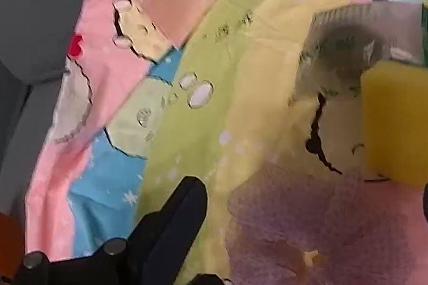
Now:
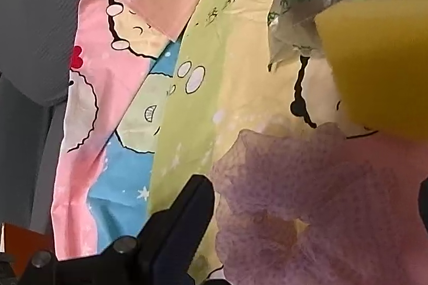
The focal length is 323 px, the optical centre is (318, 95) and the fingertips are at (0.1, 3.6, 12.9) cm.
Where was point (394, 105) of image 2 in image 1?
[417, 163]
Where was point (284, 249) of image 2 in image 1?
[298, 276]
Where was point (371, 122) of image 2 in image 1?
[389, 172]
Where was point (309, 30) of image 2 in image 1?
[342, 79]
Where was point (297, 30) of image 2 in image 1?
[332, 77]
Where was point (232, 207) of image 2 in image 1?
[248, 232]
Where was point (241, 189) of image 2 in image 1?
[262, 218]
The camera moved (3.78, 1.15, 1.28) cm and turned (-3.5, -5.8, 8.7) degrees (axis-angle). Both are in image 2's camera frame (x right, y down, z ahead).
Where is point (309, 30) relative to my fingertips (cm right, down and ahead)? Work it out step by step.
Match in image 1: (342, 79)
Lens distortion: small
With the camera's turn undone = (342, 79) rotated by (3.5, 5.8, -8.7) degrees = (371, 53)
Shift in x = 371 - 309 = 62 px
Pixels from centre = 371 - 318 = 53 px
Depth = (focal length × move right - pixels from centre × move ahead) / shift = (323 × 3.78 - 53 × 1.28) / 62 = (1220.94 - 67.84) / 62 = 1153.1 / 62 = 18.6 cm
Right of the camera = (x - centre x) × depth / focal length = (309 - 318) × 18.6 / 323 = -0.5 cm
Down from the camera = (y - centre y) × depth / focal length = (30 - 95) × 18.6 / 323 = -3.7 cm
From the fingertips = (right, down, depth) - fingertips = (-0.5, -3.7, 18.6) - (0.1, 3.6, 12.9) = (-0.6, -7.3, 5.7) cm
Is that point where the fingertips would close? no
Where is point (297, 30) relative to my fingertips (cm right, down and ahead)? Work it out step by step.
Match in image 1: (332, 77)
Lens distortion: small
With the camera's turn undone = (332, 77) rotated by (3.5, 5.8, -8.7) degrees = (361, 52)
Shift in x = 361 - 297 = 64 px
Pixels from centre = 361 - 318 = 43 px
Depth = (focal length × move right - pixels from centre × move ahead) / shift = (323 × 3.78 - 43 × 1.28) / 64 = (1220.94 - 55.04) / 64 = 1165.9 / 64 = 18.2 cm
Right of the camera = (x - centre x) × depth / focal length = (297 - 318) × 18.2 / 323 = -1.2 cm
Down from the camera = (y - centre y) × depth / focal length = (30 - 95) × 18.2 / 323 = -3.7 cm
From the fingertips = (right, down, depth) - fingertips = (-1.2, -3.7, 18.2) - (0.1, 3.6, 12.9) = (-1.3, -7.3, 5.3) cm
Is that point where the fingertips would close? no
